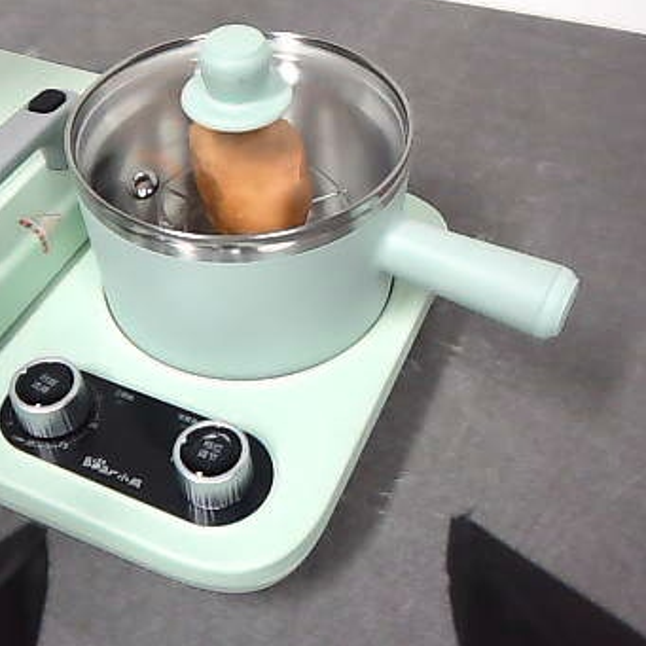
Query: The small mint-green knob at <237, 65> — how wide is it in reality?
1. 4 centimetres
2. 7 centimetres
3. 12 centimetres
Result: 1
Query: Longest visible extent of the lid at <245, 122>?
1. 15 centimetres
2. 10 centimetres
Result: 1
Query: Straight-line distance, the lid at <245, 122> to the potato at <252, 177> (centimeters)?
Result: 3 centimetres.
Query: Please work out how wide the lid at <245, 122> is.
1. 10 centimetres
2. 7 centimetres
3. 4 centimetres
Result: 1
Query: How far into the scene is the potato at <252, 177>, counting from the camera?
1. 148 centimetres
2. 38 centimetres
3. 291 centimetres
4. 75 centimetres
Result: 2
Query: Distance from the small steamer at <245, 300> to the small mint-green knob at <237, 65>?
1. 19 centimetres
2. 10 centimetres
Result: 2
